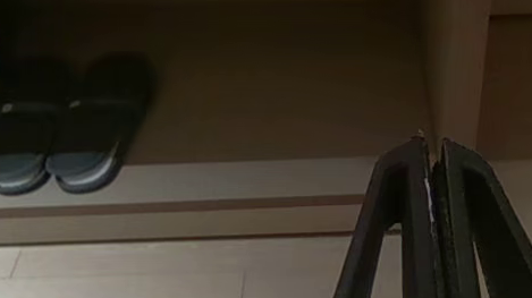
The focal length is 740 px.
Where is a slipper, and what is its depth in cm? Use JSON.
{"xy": [104, 115], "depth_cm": 102.8}
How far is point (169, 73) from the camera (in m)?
1.148
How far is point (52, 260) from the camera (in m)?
0.982
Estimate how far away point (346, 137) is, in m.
1.029
